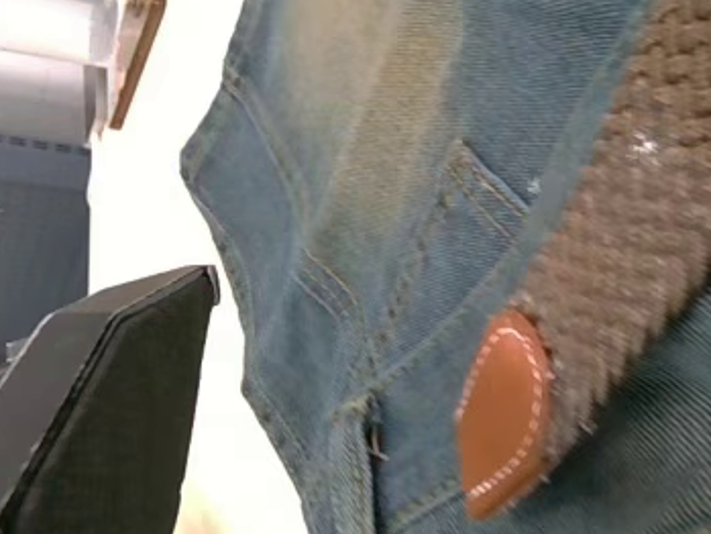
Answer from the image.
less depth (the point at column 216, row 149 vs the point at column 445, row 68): the point at column 445, row 68
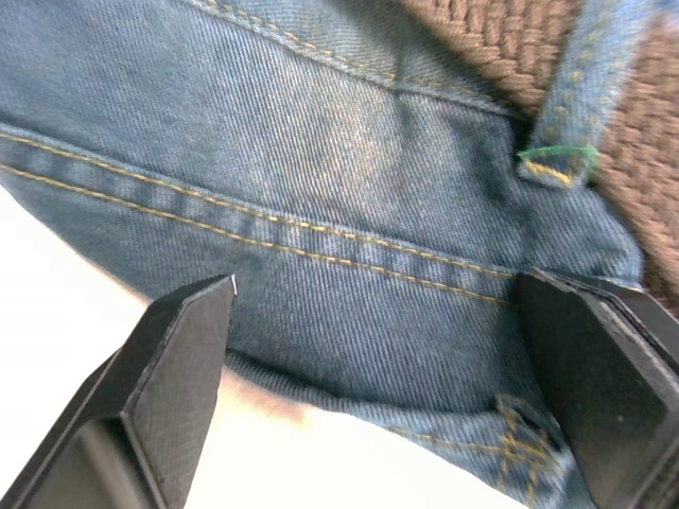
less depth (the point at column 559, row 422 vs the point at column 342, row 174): the point at column 559, row 422
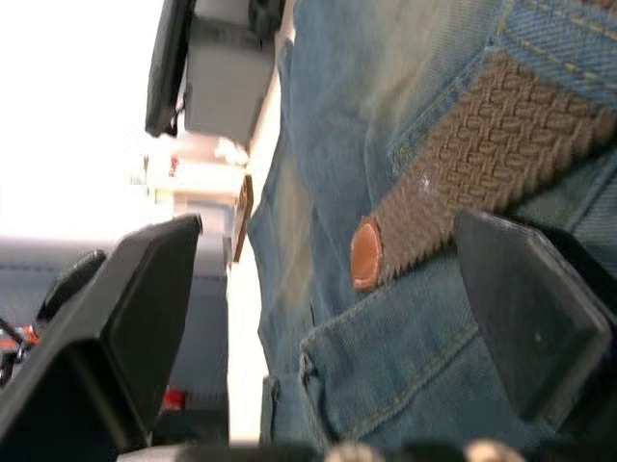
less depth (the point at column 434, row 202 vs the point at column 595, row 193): the point at column 595, row 193
